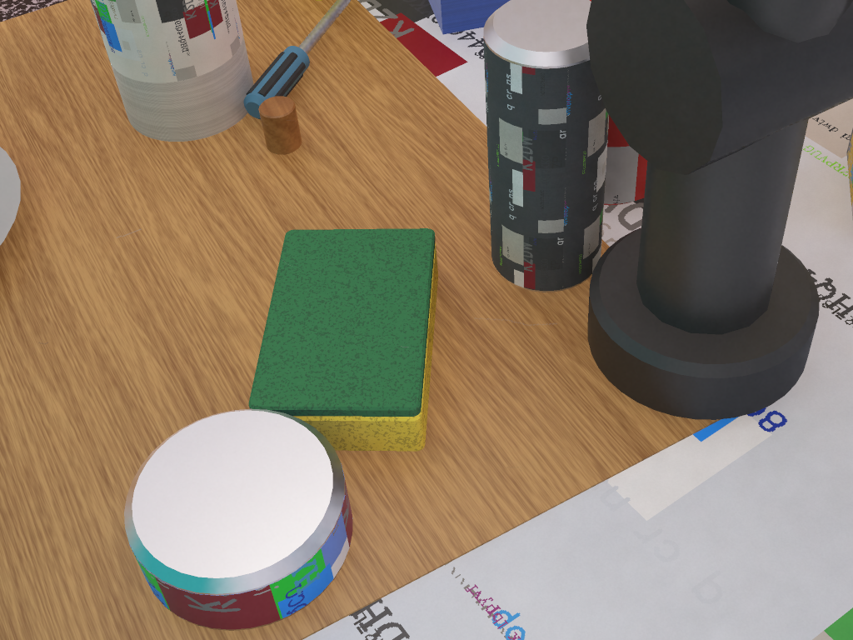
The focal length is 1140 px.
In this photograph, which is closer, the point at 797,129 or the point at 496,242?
the point at 797,129

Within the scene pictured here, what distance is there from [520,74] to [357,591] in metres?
0.213

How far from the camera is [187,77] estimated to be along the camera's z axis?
0.616 meters

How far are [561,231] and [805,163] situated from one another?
16.9 cm

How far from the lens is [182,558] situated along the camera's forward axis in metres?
0.414

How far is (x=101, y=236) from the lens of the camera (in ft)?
1.947

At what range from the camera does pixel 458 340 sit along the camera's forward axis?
0.525 metres

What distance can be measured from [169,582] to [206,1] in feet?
1.052

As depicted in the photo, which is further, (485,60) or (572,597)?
(485,60)

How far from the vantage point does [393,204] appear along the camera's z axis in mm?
595

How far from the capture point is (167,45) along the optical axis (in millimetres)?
599

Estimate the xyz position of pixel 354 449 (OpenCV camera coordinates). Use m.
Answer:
(-0.031, 0.055, 0.483)

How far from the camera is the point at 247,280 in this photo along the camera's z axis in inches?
22.16

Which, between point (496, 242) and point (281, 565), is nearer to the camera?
point (281, 565)

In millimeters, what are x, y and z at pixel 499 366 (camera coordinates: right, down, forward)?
(33, 21, 513)

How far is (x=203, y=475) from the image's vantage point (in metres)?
0.439

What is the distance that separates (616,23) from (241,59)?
0.302 m
